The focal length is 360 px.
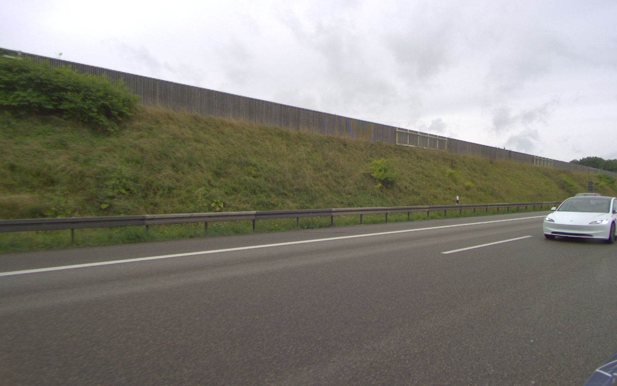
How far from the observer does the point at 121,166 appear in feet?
49.7

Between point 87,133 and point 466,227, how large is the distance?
1727 cm

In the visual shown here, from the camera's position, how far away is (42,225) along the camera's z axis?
989 centimetres

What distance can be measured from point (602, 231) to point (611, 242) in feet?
1.74

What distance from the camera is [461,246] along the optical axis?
10.0 metres

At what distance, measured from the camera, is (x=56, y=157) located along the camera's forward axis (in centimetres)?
1538

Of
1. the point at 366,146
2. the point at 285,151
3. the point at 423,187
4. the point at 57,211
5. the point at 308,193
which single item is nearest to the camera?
the point at 57,211

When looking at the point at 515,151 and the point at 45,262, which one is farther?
the point at 515,151

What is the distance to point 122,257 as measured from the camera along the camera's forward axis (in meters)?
8.17

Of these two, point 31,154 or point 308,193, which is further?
point 308,193

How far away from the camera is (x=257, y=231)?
47.9ft

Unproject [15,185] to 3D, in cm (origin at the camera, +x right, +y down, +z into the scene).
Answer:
(-1052, -25, 1322)

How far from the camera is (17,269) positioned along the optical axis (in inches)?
280

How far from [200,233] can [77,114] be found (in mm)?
10089

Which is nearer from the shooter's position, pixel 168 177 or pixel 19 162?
pixel 19 162

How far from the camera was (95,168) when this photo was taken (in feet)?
50.4

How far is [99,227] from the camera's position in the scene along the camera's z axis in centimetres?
1126

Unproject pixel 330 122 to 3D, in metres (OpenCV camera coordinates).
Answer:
(2.08, -6.21, 33.06)

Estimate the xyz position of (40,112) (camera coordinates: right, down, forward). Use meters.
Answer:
(-12.59, -3.66, 17.29)

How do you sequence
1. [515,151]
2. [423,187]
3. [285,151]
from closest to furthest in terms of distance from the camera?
[285,151], [423,187], [515,151]

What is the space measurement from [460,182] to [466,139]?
1673cm

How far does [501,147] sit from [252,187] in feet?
164

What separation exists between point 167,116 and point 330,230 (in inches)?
540
